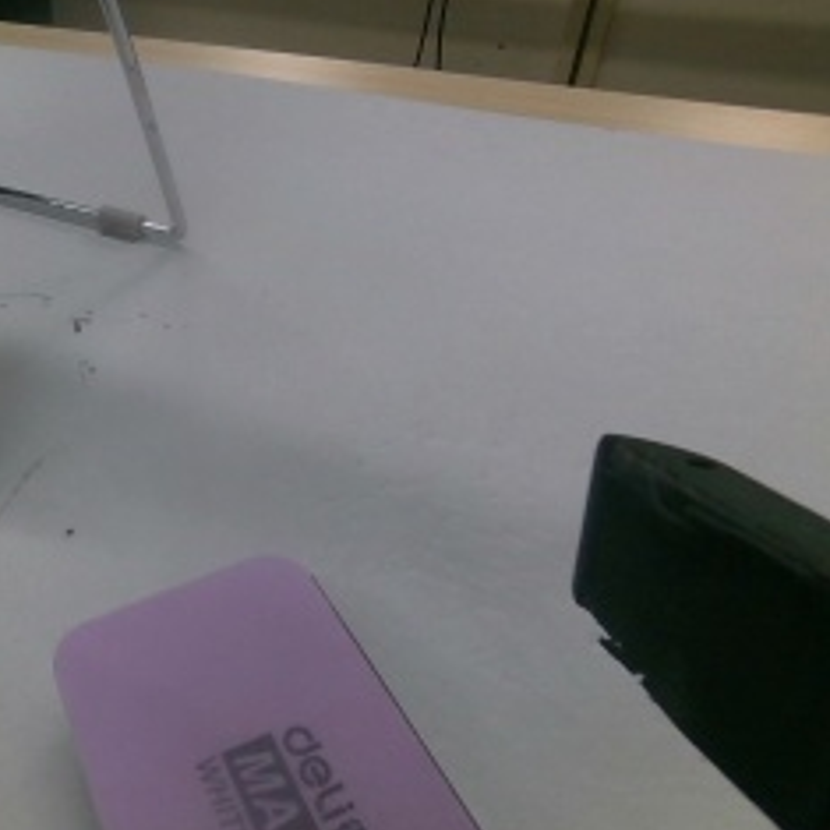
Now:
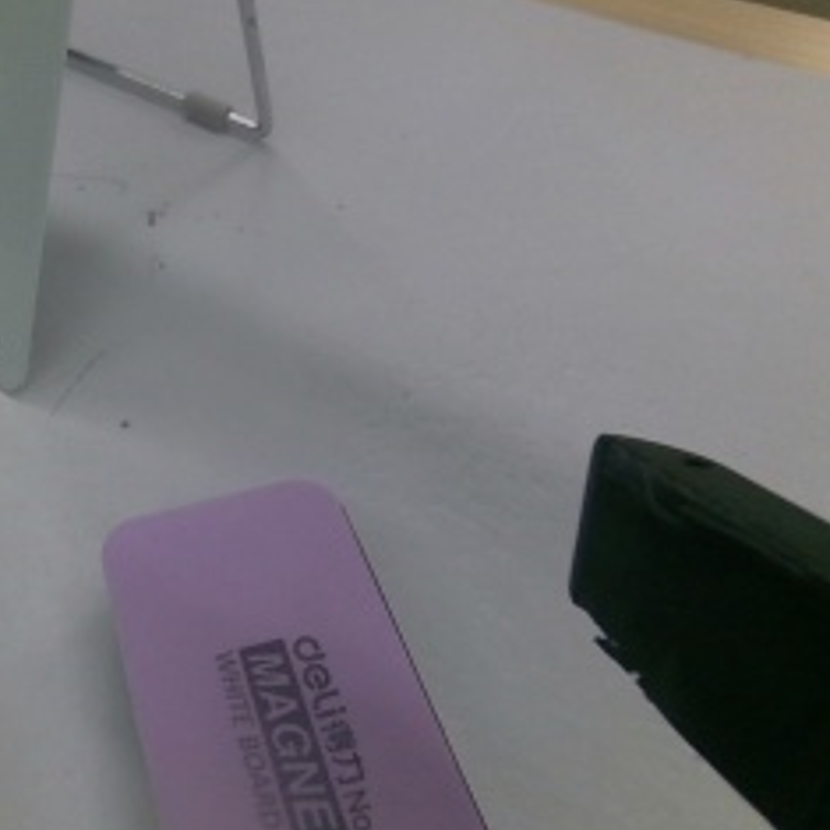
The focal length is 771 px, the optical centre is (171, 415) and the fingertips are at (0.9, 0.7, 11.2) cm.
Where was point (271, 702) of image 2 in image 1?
[267, 811]
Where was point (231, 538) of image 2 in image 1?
[197, 627]
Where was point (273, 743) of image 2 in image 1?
out of view
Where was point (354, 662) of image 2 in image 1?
[356, 749]
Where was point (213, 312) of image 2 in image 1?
[151, 407]
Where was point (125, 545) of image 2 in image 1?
[78, 650]
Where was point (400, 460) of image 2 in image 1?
[366, 529]
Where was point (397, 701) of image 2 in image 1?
[408, 788]
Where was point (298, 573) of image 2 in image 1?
[276, 656]
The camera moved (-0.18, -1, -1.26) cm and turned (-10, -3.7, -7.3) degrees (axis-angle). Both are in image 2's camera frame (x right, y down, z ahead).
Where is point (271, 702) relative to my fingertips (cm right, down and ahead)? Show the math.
Match in image 1: (267, 811)
Lens distortion: small
With the camera's turn undone = (267, 811) rotated by (10, 3.7, 7.3) degrees = (270, 667)
Parallax in y = 667 − 702 = -35 px
Pixels from centre = 667 − 415 = 252 px
Depth = (focal length × move down − pixels from centre × move ahead) / parallax = (771 × (-1) − 252 × (-1.26)) / (-35) = (-771 − (-317.52)) / (-35) = -453.48 / (-35) = 13.0 cm
Right of the camera = (x − centre x) × depth / focal length = (271 − 171) × 13.0 / 771 = 1.7 cm
Down from the camera = (y − centre y) × depth / focal length = (702 − 415) × 13.0 / 771 = 4.8 cm
Offset = (right, down, depth) − fingertips = (1.7, 4.8, 13.0) − (0.9, 0.7, 11.2) = (0.8, 4.1, 1.8) cm
Between the fingers? no
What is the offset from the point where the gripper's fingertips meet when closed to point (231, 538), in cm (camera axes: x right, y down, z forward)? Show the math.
Match in image 1: (197, 627)
Lens distortion: small
With the camera's turn undone = (197, 627) rotated by (10, 3.7, 7.3) degrees = (227, 493)
Parallax in y = 493 − 538 = -45 px
Pixels from centre = 493 − 415 = 78 px
Depth = (focal length × move down − pixels from centre × move ahead) / parallax = (771 × (-1) − 78 × (-1.26)) / (-45) = (-771 − (-98.28)) / (-45) = -672.72 / (-45) = 14.9 cm
Right of the camera = (x − centre x) × depth / focal length = (231 − 171) × 14.9 / 771 = 1.2 cm
Down from the camera = (y − centre y) × depth / focal length = (538 − 415) × 14.9 / 771 = 2.4 cm
Offset = (right, down, depth) − fingertips = (1.2, 2.4, 14.9) − (0.9, 0.7, 11.2) = (0.3, 1.7, 3.7) cm
Between the fingers? no
